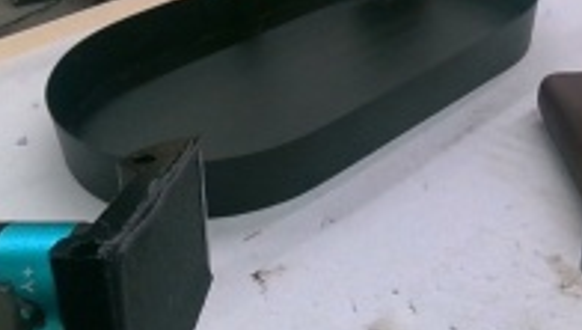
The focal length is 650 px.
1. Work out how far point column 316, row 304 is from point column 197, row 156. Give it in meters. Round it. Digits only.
0.13
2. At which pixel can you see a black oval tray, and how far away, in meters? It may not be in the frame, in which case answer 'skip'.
column 158, row 123, 0.33m
